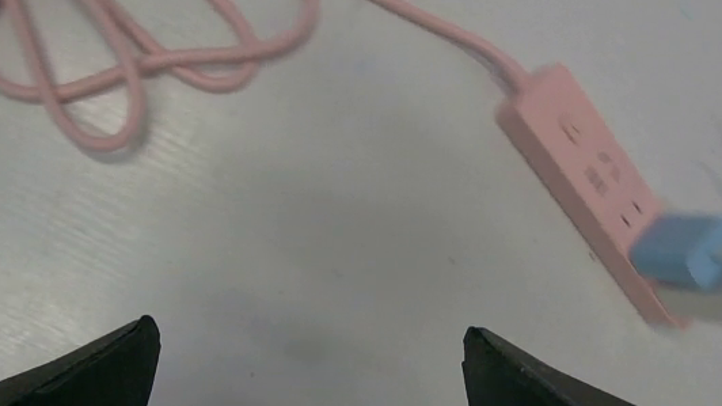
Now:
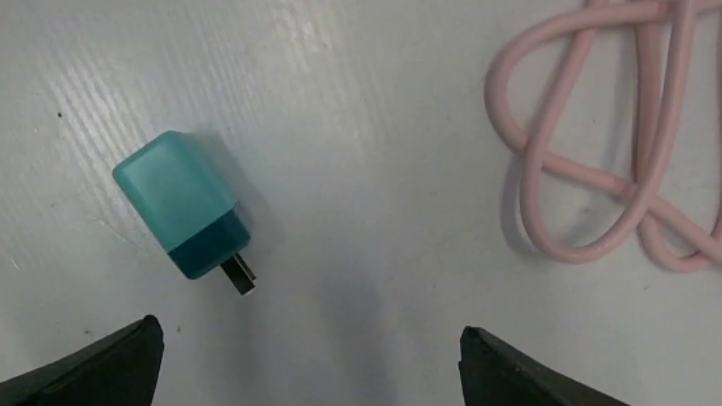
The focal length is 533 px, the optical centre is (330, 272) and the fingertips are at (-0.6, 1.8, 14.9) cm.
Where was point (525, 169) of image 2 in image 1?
[46, 110]
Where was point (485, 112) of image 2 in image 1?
out of view
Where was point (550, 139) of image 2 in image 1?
[51, 78]
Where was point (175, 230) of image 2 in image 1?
out of view
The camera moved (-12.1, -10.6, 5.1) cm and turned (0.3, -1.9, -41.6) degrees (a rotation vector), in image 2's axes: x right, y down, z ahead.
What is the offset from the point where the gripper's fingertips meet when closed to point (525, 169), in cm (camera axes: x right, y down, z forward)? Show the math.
In image 1: (46, 110)
Lens distortion: small
Corrected for the turn = (46, 110) rotated by (-0.3, 1.9, 41.6) degrees = (242, -25)
Parallax in x = 242 - 525 = -283 px
Pixels from centre = 242 - 330 = -88 px
Depth = (focal length × move right - pixels from centre × move ahead) / parallax = (533 × (-12.1) - (-88) × 5.1) / (-283) = (-6449.3 - (-448.8)) / (-283) = -6000.5 / (-283) = 21.2 cm
Right of the camera = (x - centre x) × depth / focal length = (525 - 330) × 21.2 / 533 = 7.8 cm
Down from the camera = (y - centre y) × depth / focal length = (169 - 272) × 21.2 / 533 = -4.1 cm
From the fingertips = (right, down, depth) - fingertips = (7.8, -4.1, 21.2) - (-0.6, 1.8, 14.9) = (8.4, -5.9, 6.3) cm
Would closing now pinch that exact spot? no
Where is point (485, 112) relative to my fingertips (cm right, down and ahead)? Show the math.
In image 1: out of view, so can't triangulate
Estimated depth ≈ 21.7 cm
Right of the camera = (x - centre x) × depth / focal length = (485 - 330) × 21.7 / 533 = 6.3 cm
Down from the camera = (y - centre y) × depth / focal length = (112 - 272) × 21.7 / 533 = -6.5 cm
From the fingertips = (right, down, depth) - fingertips = (6.3, -6.5, 21.7) - (-0.6, 1.8, 14.9) = (6.9, -8.3, 6.8) cm
Would closing now pinch that exact spot? no
